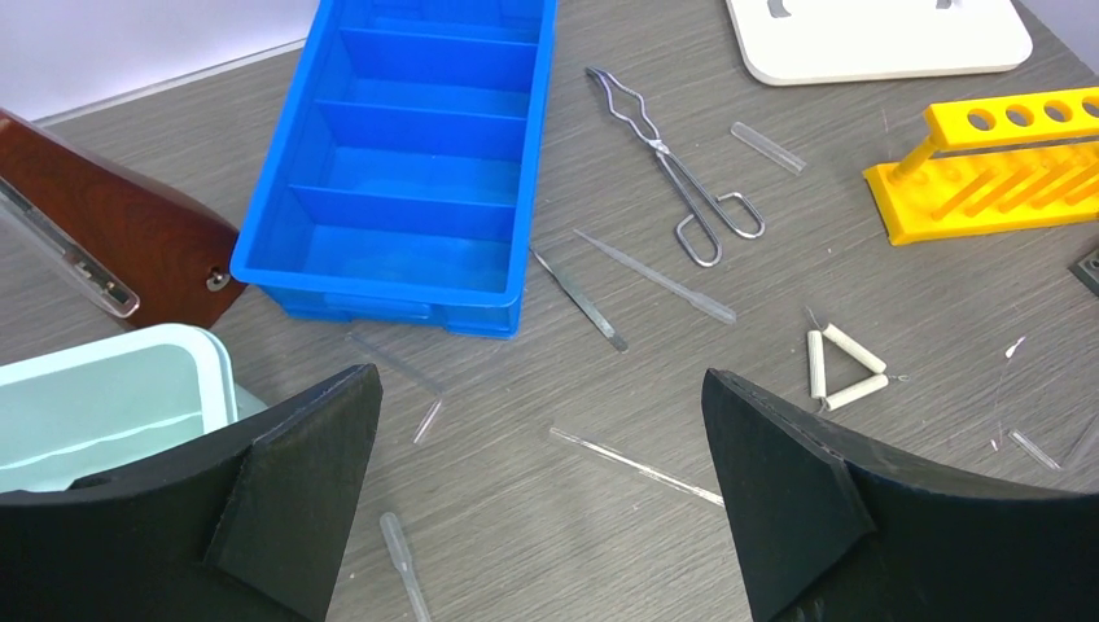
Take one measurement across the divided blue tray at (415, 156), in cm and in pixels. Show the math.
Physical size ≈ 20.0 cm
Edges: (271, 140), (538, 173)
Size in the image = sqrt((538 - 271)^2 + (173 - 140)^2) = 269 px
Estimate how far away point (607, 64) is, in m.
0.56
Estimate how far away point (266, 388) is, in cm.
43.2
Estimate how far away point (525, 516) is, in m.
0.40
